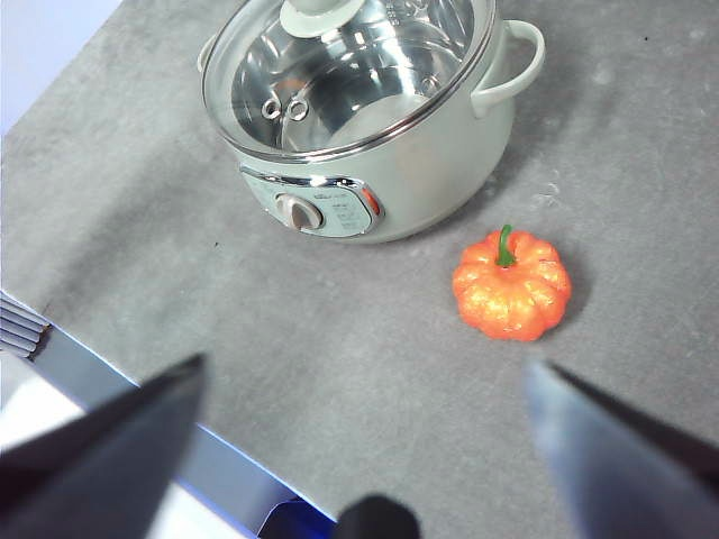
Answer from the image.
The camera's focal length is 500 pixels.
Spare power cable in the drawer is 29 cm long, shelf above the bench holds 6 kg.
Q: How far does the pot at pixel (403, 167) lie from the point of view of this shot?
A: about 36.1 centimetres
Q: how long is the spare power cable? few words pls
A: 29 cm
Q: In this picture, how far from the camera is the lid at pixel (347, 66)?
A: about 50.9 centimetres
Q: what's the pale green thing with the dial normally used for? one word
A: Cooking
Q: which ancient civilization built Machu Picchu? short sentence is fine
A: The Inca built Machu Picchu.
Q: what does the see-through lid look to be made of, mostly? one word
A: Glass
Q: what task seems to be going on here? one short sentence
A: The gripper seems to be moving in to pick up the small orange pumpkin.
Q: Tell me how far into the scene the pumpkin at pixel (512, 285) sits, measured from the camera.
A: about 35.3 centimetres
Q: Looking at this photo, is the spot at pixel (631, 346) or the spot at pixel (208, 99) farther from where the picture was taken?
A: the spot at pixel (208, 99)
